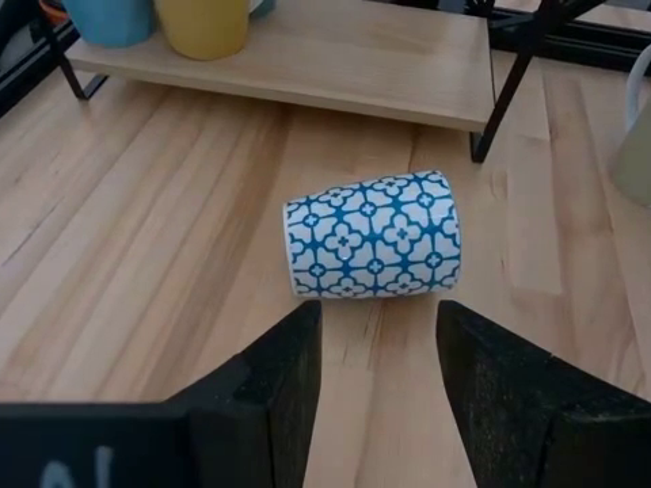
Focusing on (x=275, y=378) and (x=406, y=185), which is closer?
(x=275, y=378)

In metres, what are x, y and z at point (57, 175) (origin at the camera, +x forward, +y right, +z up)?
(0.387, -0.230, 0.059)

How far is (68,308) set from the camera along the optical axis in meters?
0.310

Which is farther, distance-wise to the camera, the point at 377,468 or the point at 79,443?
the point at 377,468

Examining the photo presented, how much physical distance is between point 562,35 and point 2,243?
0.653 meters

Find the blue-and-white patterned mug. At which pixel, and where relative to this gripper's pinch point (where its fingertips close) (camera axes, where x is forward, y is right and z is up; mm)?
(373, 254), offset (156, 14, 14)

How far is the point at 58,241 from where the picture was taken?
0.345 meters

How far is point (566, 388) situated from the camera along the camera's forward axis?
0.062 meters

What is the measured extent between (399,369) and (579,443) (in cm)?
24.6

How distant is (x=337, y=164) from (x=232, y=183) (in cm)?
9.6

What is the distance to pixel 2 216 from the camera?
0.358 metres

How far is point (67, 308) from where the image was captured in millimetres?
310

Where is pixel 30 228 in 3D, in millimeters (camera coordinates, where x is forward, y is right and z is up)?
(351, -229, 12)

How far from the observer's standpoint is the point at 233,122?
43.8 centimetres

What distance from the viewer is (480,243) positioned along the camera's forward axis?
1.171ft

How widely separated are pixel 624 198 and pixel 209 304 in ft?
1.245

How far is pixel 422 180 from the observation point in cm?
27.8

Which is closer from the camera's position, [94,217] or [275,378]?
[275,378]
